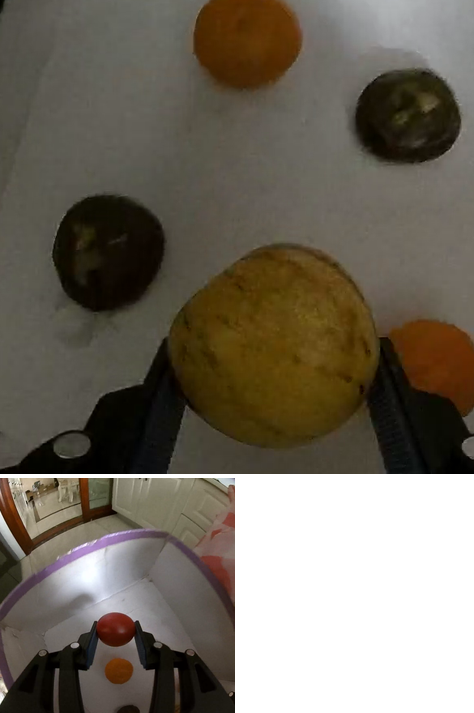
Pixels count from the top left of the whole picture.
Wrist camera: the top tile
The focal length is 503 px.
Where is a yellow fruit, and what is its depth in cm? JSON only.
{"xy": [275, 344], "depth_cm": 9.4}
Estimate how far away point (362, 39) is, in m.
0.213
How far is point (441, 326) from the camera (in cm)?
17.8
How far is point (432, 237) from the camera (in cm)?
19.6
